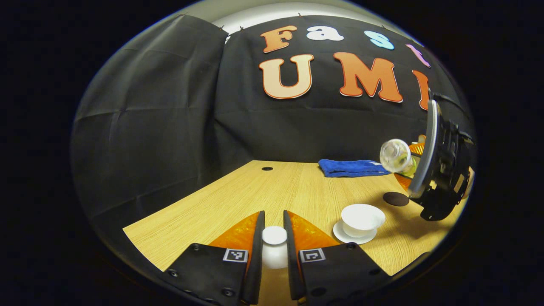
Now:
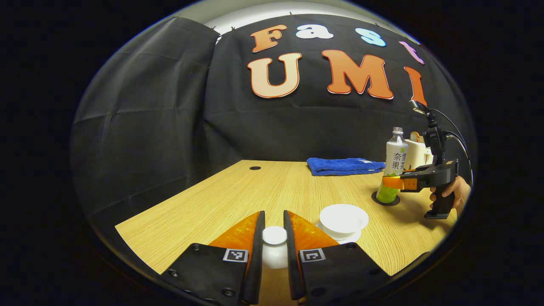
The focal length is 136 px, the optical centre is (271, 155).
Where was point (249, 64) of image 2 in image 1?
[260, 65]
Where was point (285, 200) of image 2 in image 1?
[302, 201]
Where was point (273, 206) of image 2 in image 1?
[290, 207]
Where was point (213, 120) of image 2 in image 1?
[223, 120]
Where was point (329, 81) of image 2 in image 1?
[341, 84]
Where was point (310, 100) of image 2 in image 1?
[322, 102]
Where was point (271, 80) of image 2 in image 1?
[284, 81]
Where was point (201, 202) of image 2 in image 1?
[216, 203]
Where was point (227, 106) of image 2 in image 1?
[238, 106]
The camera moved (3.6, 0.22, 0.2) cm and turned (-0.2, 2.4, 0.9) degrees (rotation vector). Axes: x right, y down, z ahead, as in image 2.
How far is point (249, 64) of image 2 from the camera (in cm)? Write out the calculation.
In image 1: (260, 65)
Lens distortion: too large to triangulate
Depth by eye ≈ 69.9 cm
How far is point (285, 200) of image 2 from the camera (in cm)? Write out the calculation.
In image 1: (302, 201)
Lens distortion: too large to triangulate
Depth by eye ≈ 38.1 cm
